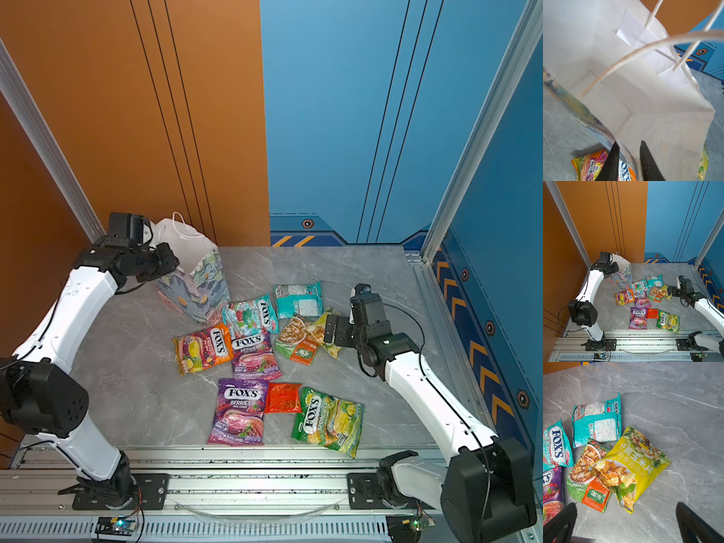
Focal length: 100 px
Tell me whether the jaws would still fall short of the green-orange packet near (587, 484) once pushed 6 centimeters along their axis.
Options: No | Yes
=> Yes
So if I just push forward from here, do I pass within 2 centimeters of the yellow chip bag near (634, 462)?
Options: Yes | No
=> No
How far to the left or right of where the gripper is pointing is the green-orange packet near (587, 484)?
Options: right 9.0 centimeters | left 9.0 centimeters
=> left 9.0 centimeters
